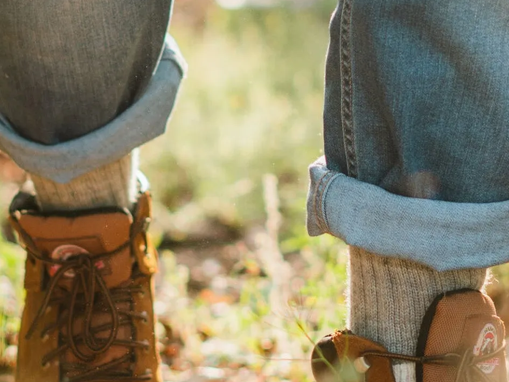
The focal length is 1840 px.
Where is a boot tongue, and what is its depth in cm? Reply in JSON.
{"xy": [80, 236], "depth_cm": 139.4}
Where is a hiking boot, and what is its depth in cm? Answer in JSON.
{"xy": [86, 365], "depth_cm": 139.6}
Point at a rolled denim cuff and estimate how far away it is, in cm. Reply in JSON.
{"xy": [421, 223], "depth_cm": 121.7}
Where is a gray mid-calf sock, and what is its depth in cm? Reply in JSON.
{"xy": [398, 304], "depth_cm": 125.0}
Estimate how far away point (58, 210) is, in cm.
141.4
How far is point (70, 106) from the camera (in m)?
1.360
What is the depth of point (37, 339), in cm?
140.7
